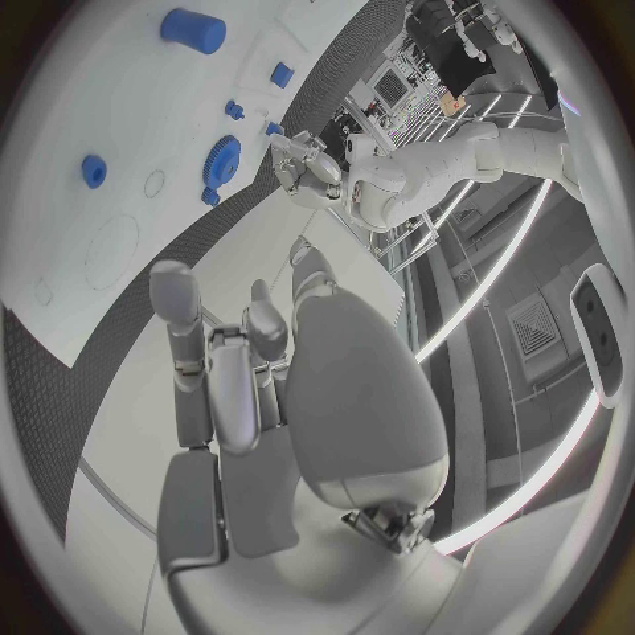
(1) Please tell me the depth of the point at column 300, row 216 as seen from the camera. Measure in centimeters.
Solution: Roughly 137.8 centimeters from the viewpoint.
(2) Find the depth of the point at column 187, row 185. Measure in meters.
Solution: The camera is 0.157 meters from the point at column 187, row 185.
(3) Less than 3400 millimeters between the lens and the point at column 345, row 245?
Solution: Yes.
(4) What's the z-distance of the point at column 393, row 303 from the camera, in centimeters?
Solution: Estimated at 153.7 centimeters.
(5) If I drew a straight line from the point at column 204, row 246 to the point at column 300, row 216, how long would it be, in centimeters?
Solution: roughly 119.0 centimeters
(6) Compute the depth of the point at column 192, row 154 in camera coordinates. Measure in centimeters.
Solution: The camera is 13.2 centimeters from the point at column 192, row 154.
